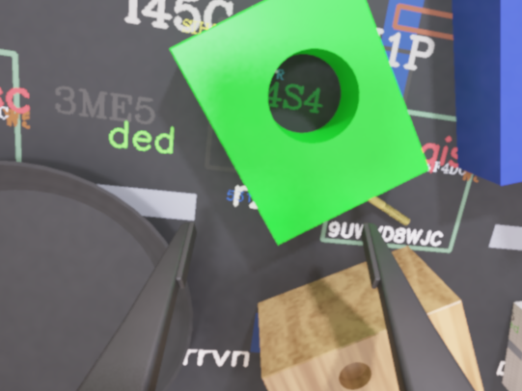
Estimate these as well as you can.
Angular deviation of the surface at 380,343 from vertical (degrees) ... 90 degrees
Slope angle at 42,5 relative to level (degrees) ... 0 degrees
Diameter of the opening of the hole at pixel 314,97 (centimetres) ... 3 centimetres
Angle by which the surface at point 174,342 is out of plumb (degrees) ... 54 degrees
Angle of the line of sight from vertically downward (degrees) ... 19 degrees
